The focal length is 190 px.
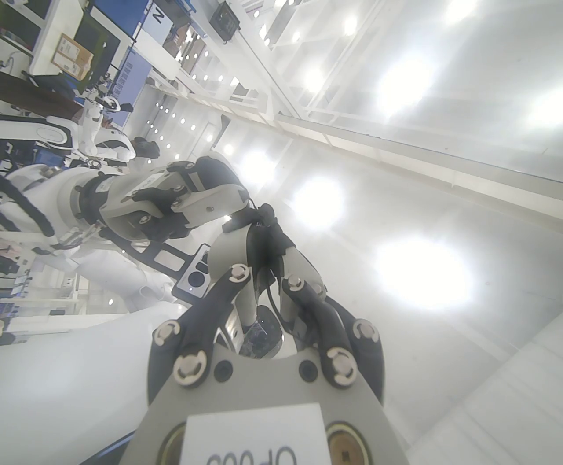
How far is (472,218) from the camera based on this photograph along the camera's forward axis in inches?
74.85

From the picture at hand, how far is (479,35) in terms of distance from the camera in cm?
231.3

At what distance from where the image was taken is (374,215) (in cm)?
247.1

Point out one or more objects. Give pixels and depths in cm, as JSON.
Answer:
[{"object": "ceiling lamps", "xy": [422, 273], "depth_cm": 169.3}]

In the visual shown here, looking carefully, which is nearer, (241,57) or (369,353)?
(369,353)

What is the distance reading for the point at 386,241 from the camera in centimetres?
223.6

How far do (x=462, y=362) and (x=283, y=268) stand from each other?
240.6 centimetres

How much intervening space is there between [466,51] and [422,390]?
12.156 feet

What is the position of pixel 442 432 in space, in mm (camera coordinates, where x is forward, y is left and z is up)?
(1420, -1246, -1458)

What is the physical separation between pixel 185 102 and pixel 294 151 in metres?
5.338

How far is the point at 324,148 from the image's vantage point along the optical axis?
320.0cm

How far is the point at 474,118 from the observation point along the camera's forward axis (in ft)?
6.763

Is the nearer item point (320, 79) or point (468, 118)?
point (468, 118)

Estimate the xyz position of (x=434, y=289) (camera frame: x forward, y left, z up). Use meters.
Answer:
(1.637, -1.364, -0.486)

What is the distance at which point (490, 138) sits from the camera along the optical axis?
1850 mm

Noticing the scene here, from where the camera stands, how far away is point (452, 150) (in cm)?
186.2

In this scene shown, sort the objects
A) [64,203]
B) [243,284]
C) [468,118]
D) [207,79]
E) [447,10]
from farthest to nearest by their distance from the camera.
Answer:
1. [207,79]
2. [447,10]
3. [468,118]
4. [64,203]
5. [243,284]

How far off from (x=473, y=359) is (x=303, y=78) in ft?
15.384
